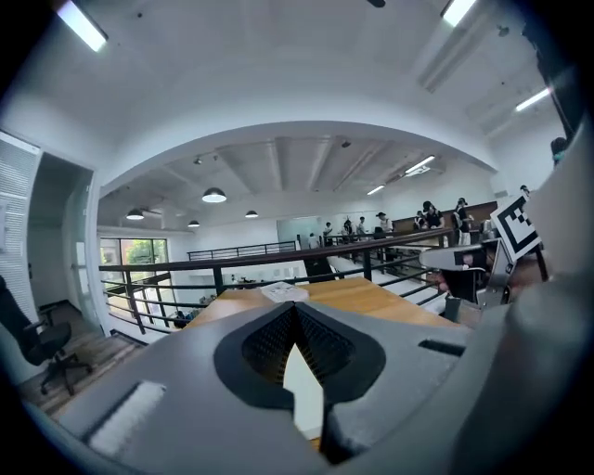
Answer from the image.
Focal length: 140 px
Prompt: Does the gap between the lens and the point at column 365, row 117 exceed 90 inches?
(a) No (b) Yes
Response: a

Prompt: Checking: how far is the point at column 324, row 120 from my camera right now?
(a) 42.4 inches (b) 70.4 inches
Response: a

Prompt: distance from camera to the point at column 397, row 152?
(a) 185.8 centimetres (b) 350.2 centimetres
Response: b

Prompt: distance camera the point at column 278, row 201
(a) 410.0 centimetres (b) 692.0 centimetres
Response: b

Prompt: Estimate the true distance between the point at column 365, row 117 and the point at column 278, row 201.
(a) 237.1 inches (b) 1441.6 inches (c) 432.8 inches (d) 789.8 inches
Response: a

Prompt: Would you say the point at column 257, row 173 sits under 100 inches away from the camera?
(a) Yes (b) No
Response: b

